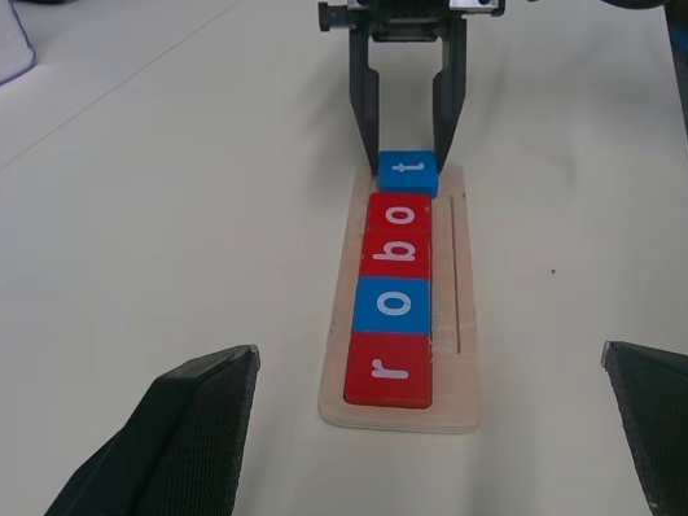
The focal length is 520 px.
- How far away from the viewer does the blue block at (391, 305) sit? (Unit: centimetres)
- Approx. 23.3 cm.
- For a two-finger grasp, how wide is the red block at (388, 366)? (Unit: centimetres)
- Approx. 3.5 cm.
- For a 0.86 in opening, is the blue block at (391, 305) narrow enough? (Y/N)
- N.
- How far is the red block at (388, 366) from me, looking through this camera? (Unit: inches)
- Approx. 8.3 in.
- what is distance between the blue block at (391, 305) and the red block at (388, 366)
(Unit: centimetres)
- Approx. 3.3 cm.
